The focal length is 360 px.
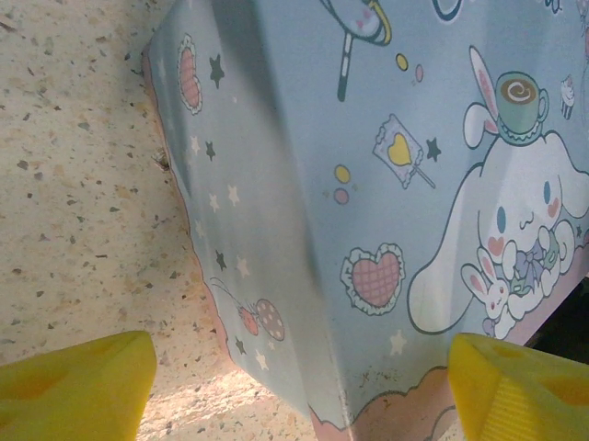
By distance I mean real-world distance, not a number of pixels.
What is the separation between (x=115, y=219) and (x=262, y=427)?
0.337ft

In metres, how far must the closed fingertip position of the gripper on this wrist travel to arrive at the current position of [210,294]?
0.05

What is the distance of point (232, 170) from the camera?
0.286ft

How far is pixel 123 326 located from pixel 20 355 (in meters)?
0.03

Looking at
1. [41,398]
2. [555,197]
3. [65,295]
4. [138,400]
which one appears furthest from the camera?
[555,197]

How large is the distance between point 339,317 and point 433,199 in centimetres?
3.7

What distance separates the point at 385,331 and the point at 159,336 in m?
0.08

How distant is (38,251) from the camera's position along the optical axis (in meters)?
0.10

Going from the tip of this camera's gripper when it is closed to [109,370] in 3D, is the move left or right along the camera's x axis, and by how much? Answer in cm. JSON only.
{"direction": "left", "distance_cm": 3.9}

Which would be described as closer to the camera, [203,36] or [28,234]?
[203,36]

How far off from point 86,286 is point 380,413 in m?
0.09

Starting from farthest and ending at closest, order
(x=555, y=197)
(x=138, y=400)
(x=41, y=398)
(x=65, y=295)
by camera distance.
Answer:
(x=555, y=197) > (x=65, y=295) > (x=138, y=400) > (x=41, y=398)

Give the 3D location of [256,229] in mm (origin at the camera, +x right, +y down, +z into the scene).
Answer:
(-9, 2, 86)

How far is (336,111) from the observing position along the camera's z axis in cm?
7.0

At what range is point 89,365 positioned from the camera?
7.1 centimetres

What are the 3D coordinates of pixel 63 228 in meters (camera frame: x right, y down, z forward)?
(-0.069, 0.002, 0.106)

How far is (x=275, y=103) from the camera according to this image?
2.60 inches

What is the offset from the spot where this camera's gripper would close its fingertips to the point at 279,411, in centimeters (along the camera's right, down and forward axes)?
(-0.8, 4.8, 5.9)

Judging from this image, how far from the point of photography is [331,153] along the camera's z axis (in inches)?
2.76

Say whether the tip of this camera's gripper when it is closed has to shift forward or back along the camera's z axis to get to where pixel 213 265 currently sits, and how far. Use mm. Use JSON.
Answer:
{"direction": "forward", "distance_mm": 22}

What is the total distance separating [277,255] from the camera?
0.08 metres

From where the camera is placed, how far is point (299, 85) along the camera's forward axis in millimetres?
66

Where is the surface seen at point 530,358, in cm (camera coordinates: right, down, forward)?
(4.9, 2.9, 7.4)

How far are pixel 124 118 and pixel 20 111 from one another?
2.7cm

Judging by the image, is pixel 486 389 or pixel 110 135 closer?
pixel 486 389

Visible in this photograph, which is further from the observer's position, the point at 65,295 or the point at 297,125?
the point at 65,295

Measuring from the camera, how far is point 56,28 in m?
0.10
